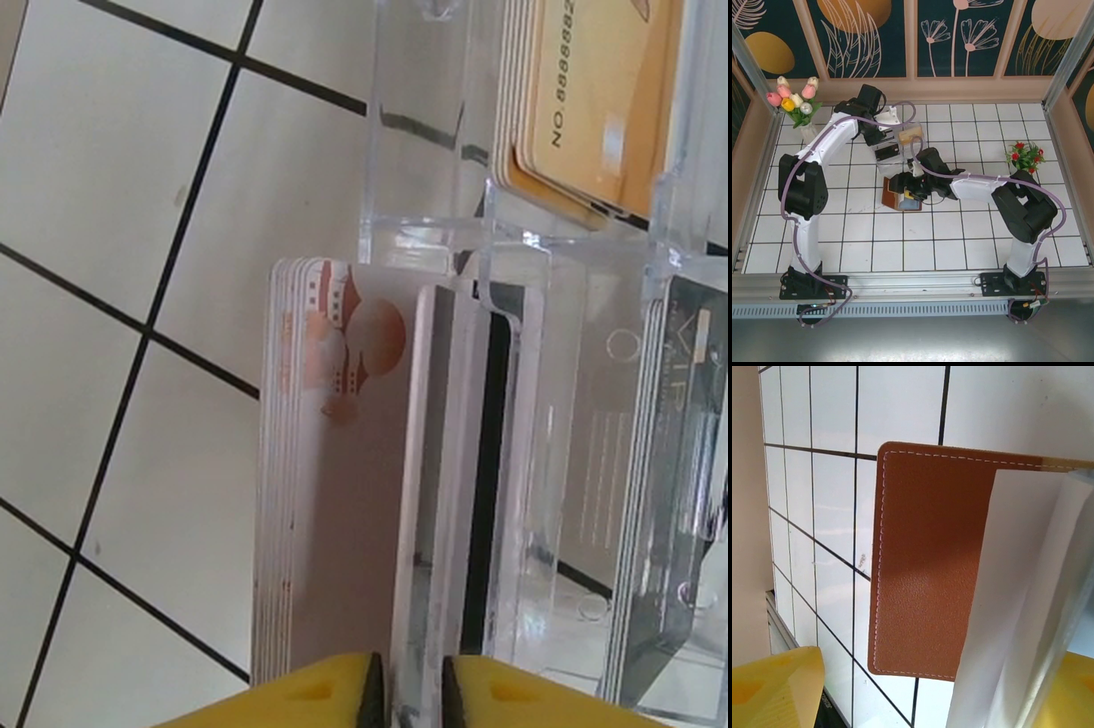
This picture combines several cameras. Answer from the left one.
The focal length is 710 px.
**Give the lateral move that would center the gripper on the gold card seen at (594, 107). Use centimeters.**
Probably 3.1 centimeters right.

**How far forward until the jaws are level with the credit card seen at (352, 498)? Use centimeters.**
About 2.0 centimeters along the axis.

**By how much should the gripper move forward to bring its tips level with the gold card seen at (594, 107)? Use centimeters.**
6.3 centimeters from the fingertips.

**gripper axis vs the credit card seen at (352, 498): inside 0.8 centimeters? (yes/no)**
No

